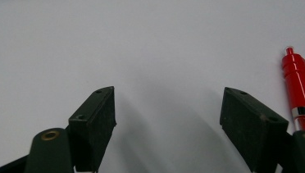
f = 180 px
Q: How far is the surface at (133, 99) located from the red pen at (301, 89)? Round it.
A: The surface at (133, 99) and the red pen at (301, 89) sit about 11 cm from each other.
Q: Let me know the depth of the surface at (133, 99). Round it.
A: Looking through the camera, the surface at (133, 99) is about 12 cm away.
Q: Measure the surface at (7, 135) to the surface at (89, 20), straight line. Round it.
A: The actual distance between the surface at (7, 135) and the surface at (89, 20) is close to 12 cm.
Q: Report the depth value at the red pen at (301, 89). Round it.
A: The camera sees the red pen at (301, 89) at a depth of 11 cm.
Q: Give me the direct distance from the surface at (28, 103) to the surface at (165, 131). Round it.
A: From the surface at (28, 103) to the surface at (165, 131) it is 10 cm.
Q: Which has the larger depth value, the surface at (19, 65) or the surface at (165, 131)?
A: Seen from the camera, of the surface at (19, 65) and the surface at (165, 131) the further one is the surface at (19, 65).
